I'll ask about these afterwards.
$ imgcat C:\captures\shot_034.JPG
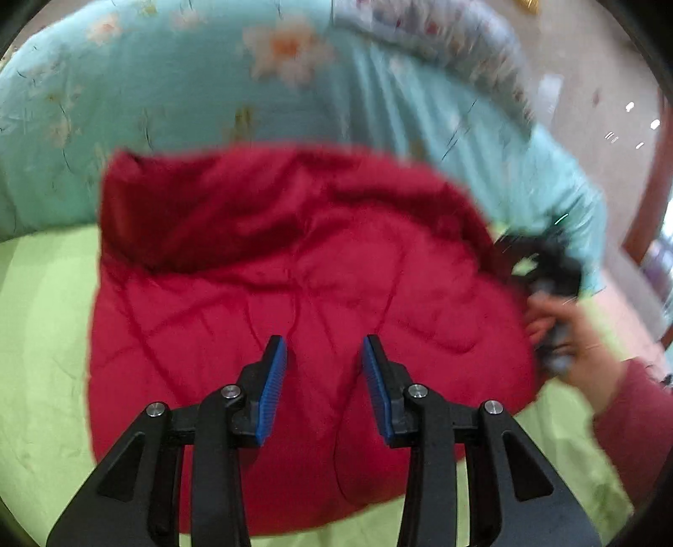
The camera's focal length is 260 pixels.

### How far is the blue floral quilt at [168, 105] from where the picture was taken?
21.5 centimetres

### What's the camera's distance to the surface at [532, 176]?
52.2 centimetres

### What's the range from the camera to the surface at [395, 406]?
7.0 centimetres

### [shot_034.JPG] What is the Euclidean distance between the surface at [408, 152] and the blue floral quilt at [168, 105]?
34.9 centimetres

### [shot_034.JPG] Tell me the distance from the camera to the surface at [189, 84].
20.9 centimetres

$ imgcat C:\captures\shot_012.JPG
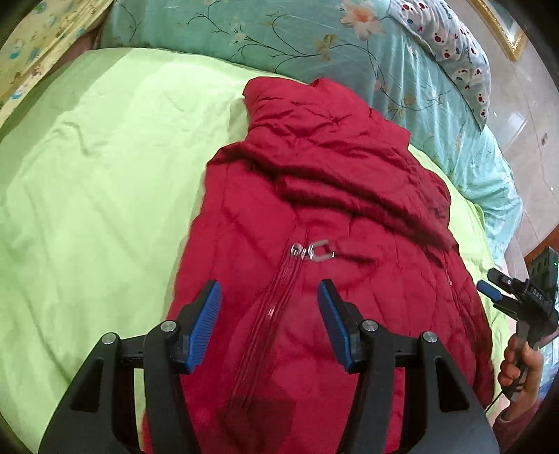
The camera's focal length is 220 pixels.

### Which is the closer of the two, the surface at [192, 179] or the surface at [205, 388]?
the surface at [205, 388]

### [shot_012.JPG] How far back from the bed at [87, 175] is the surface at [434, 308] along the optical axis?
5.4 centimetres

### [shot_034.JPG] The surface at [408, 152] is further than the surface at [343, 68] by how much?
11.2 centimetres

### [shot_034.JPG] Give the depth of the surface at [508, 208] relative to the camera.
53.5 centimetres

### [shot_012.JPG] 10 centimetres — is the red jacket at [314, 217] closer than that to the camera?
nope

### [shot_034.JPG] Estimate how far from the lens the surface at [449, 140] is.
37.4 centimetres

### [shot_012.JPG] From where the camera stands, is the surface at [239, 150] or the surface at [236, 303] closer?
the surface at [236, 303]

